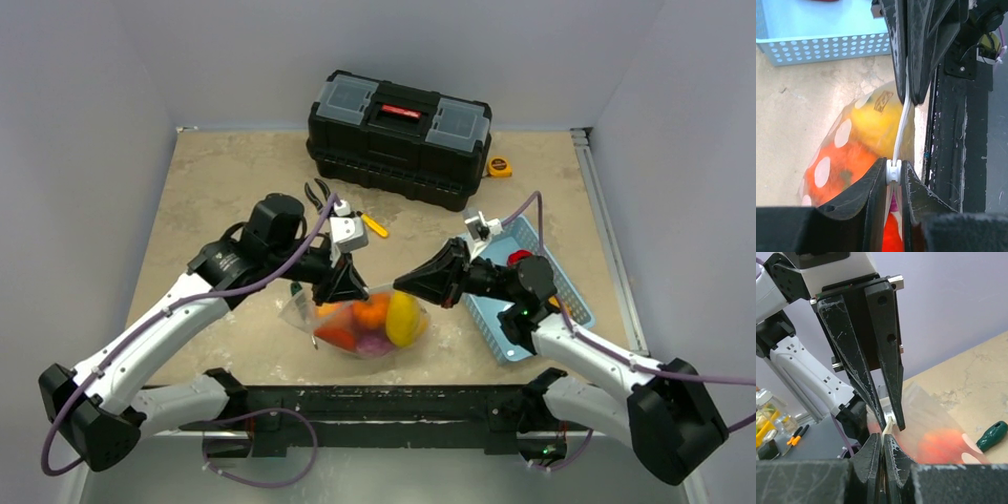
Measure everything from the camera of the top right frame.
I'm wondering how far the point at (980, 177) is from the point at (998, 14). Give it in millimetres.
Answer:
283
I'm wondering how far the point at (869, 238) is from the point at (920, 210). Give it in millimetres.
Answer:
25
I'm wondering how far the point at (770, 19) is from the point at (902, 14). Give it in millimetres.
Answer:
387
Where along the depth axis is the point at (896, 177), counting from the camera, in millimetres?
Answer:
129
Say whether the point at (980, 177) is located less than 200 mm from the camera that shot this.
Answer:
no
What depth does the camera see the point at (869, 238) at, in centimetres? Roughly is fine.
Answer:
8
